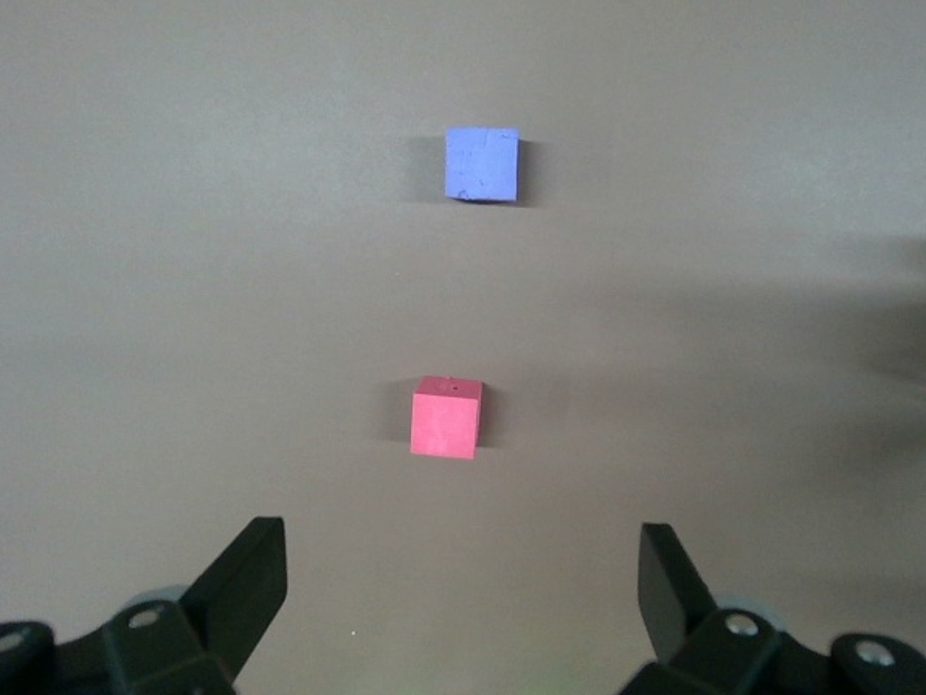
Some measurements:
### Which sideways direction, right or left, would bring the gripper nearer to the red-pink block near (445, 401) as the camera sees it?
Left

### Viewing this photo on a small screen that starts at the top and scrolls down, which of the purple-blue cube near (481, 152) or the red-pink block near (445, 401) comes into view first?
The purple-blue cube

